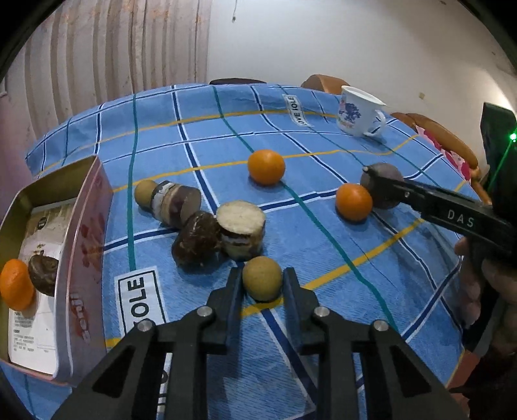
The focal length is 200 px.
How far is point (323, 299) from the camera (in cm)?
12.2
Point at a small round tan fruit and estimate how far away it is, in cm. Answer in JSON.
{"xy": [262, 283], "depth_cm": 10.9}
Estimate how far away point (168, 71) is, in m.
1.26
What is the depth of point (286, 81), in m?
1.99
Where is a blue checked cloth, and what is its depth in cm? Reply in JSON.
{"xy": [323, 233], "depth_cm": 16.3}
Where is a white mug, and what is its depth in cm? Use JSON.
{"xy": [359, 111], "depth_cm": 31.9}
